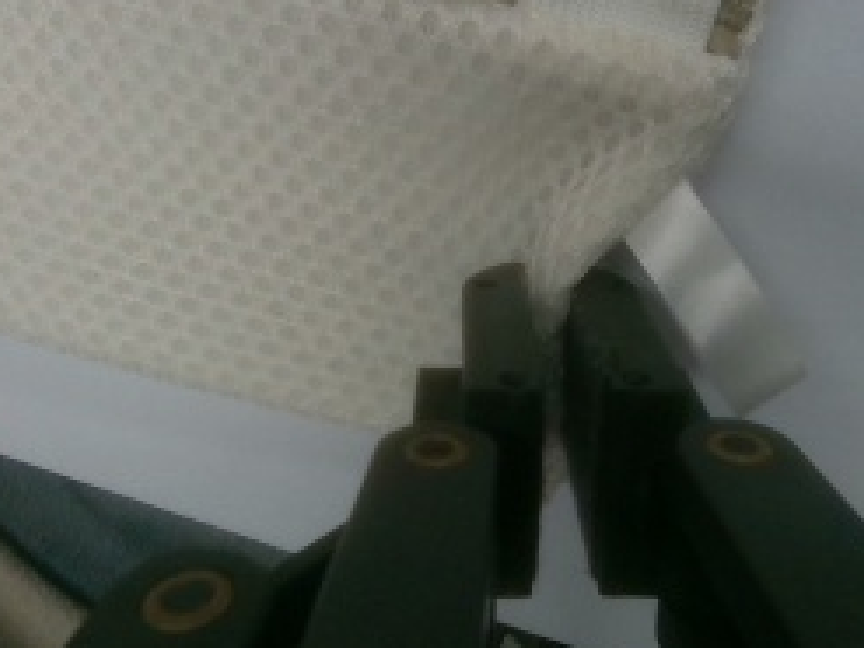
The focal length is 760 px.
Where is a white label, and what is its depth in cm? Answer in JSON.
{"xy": [708, 302], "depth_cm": 9.1}
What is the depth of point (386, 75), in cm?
11.1
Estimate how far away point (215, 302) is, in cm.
12.6
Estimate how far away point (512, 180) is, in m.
0.096
